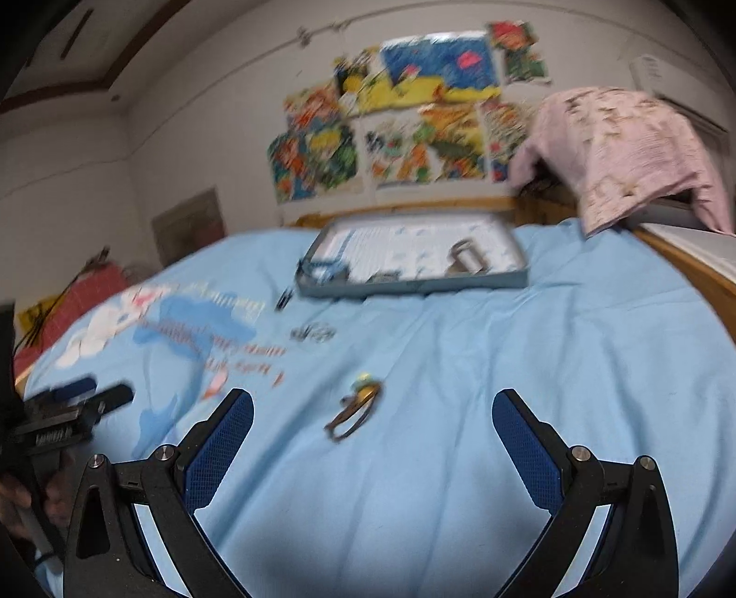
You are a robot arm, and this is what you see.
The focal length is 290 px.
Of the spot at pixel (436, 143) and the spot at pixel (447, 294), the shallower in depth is the spot at pixel (447, 294).
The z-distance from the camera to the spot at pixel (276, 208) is 1468 millimeters.
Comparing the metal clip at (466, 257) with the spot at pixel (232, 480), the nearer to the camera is the spot at pixel (232, 480).
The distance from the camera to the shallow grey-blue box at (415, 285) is 385 millimeters.
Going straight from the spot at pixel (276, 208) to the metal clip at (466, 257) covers 1330 millimeters.
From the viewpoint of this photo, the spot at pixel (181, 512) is 40 millimeters away.
